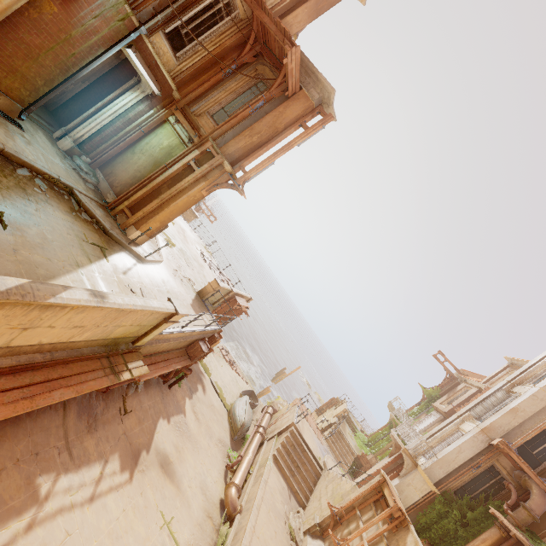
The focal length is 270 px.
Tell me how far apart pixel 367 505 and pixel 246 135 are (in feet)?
51.5

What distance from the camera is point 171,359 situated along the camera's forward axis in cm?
977

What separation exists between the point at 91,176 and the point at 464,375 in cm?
3604

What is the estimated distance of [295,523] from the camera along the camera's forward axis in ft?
39.2

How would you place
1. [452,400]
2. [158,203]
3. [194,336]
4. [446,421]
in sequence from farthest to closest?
[452,400]
[446,421]
[194,336]
[158,203]

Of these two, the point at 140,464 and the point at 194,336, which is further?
the point at 194,336

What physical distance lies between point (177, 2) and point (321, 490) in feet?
68.6

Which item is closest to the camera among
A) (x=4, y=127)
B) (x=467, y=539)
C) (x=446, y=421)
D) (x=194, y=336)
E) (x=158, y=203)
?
(x=4, y=127)

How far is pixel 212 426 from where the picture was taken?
1468cm

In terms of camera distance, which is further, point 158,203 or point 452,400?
point 452,400

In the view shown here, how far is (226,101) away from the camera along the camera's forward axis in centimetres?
1094

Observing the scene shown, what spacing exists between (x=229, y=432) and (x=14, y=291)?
15.8 metres

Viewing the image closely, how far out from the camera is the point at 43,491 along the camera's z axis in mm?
5113

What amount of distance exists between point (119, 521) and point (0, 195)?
7.86 meters

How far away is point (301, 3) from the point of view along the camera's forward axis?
9.99 meters

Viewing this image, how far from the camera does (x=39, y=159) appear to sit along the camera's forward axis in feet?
25.5

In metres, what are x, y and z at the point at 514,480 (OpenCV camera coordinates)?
(11.97, 10.28, 13.51)

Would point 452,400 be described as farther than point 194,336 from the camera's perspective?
Yes

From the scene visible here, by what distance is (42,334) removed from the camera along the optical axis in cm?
426

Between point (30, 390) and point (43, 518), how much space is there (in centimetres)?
255

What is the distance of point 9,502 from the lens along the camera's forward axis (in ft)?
14.9

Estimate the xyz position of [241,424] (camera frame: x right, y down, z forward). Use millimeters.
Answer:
(-1899, 8988, 16203)

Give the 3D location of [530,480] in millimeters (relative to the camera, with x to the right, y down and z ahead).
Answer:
(11689, 9440, 12406)
